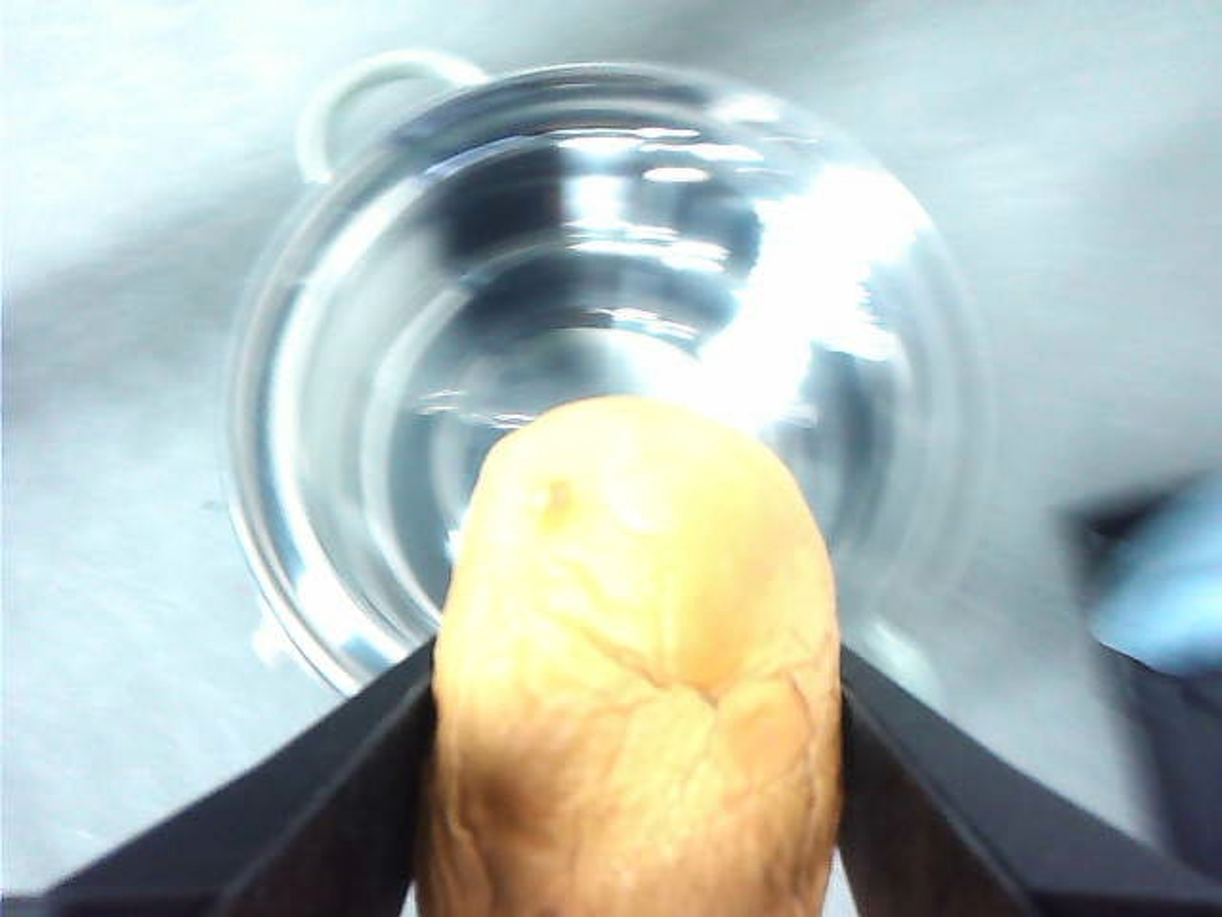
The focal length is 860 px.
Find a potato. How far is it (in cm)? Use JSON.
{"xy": [638, 677], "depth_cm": 8.6}
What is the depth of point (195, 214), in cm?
43.2
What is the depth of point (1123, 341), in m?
0.441
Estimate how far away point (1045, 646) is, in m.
0.408
